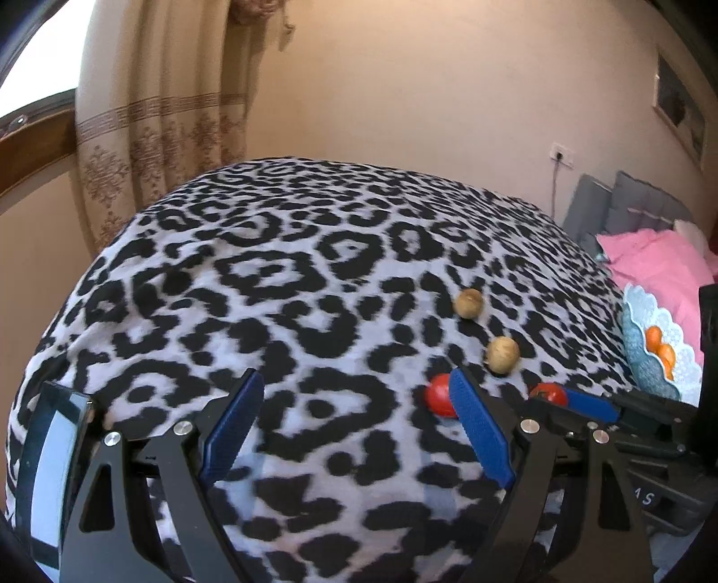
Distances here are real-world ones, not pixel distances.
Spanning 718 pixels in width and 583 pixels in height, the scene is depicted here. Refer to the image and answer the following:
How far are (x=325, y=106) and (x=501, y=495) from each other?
1289 mm

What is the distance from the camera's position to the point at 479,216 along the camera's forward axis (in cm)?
40.9

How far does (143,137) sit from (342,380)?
659 millimetres

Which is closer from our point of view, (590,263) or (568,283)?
(568,283)

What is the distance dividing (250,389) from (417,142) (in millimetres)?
1235

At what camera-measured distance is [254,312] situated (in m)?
0.20

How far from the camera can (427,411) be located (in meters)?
0.16

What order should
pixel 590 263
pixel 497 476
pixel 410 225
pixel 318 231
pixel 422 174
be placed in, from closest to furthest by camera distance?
1. pixel 497 476
2. pixel 318 231
3. pixel 410 225
4. pixel 590 263
5. pixel 422 174

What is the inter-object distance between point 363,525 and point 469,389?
0.280 feet

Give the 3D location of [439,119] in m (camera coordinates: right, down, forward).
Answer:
(0.365, -0.766, 0.985)

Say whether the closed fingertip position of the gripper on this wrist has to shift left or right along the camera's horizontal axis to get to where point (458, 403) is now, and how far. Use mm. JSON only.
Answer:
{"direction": "right", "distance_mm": 43}

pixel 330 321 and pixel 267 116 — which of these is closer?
pixel 330 321

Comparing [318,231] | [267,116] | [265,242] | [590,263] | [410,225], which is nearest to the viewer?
[265,242]

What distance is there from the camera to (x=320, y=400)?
155 millimetres

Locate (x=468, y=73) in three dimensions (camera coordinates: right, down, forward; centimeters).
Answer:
(48.4, -96.0, 82.7)

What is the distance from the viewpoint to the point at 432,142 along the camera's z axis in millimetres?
1053

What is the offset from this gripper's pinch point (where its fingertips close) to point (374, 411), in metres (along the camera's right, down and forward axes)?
(0.011, 0.034, 0.023)

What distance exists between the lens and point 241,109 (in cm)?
92.8

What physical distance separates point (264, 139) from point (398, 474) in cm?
132.5

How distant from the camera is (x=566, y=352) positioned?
0.682 feet

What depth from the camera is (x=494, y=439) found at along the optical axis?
7.0 centimetres

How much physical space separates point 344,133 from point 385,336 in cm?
113.2

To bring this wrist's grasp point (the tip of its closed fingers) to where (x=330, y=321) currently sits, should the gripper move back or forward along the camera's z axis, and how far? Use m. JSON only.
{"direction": "forward", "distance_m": 0.073}

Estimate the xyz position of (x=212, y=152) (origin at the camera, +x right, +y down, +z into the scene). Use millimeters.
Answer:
(-494, -495, 764)

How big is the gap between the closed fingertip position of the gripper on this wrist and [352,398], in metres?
0.04

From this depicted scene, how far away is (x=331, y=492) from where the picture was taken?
0.11 metres

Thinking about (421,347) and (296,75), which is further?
(296,75)
